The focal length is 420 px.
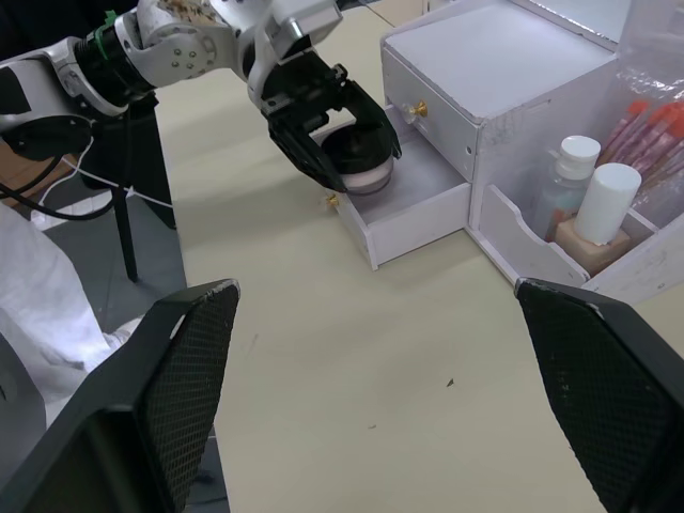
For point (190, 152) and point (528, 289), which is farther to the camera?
point (190, 152)

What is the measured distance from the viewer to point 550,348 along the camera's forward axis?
0.288ft

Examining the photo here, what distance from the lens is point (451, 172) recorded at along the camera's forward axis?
385 mm

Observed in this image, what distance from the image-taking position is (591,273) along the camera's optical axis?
0.263 m

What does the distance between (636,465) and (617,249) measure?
0.744 feet

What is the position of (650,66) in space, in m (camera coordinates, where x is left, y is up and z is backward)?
(-0.208, 0.125, -0.281)

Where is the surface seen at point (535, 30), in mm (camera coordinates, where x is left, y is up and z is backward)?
(-155, 177, -333)

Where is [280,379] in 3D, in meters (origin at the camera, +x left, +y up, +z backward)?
(0.044, -0.091, -0.301)

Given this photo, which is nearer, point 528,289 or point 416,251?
point 528,289

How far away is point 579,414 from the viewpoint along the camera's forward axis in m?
0.077

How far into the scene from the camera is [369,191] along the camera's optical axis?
1.249 ft

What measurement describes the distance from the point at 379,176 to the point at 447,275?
0.326ft

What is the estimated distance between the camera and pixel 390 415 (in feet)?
0.906

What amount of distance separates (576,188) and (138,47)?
0.323m

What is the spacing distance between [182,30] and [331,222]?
0.633 feet

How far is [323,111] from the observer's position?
32.3 centimetres

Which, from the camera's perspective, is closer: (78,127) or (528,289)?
(528,289)

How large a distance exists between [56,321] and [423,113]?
2.953 feet

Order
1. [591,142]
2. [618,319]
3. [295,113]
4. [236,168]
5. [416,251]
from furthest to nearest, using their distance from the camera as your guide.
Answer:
1. [236,168]
2. [416,251]
3. [295,113]
4. [591,142]
5. [618,319]

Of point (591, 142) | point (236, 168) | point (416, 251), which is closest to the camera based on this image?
point (591, 142)

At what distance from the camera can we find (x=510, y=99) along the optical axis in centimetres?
28.2

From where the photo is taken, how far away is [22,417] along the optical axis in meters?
0.262

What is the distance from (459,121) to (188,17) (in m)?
0.207
